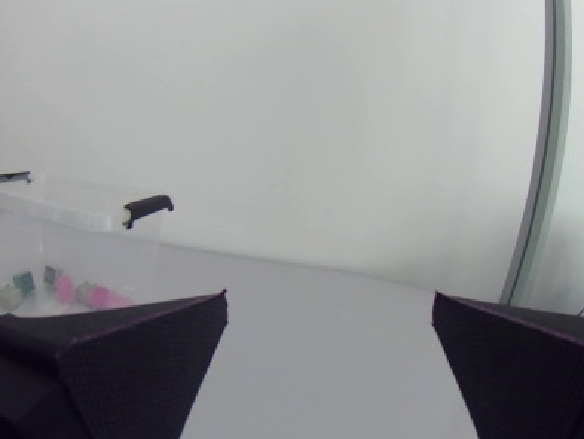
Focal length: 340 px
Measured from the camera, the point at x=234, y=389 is 341 mm away.
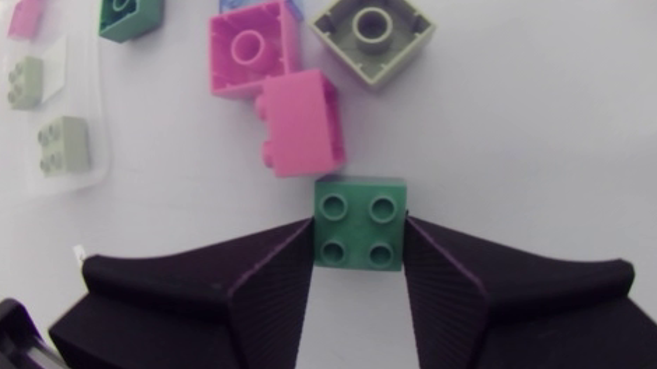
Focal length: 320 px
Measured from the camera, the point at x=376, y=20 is 99 mm away.
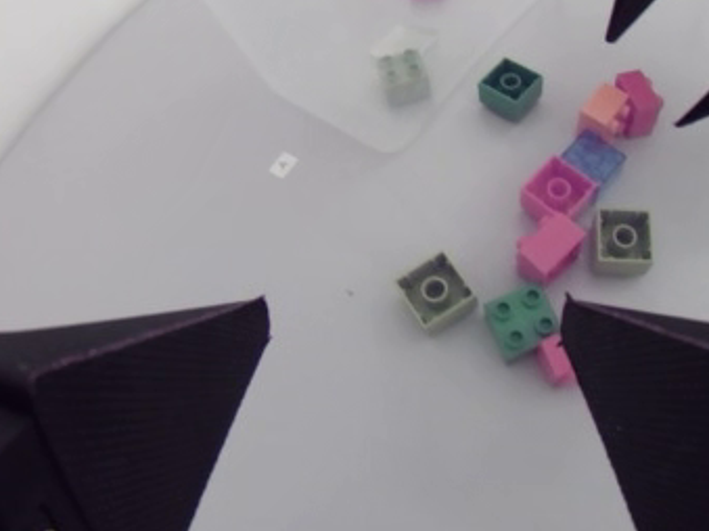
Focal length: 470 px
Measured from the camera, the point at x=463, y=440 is 227 mm away.
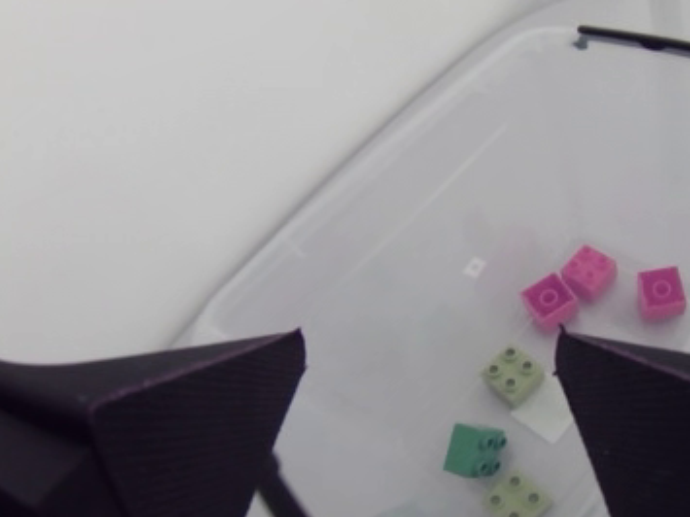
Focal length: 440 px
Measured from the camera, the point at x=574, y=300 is 275 mm away.
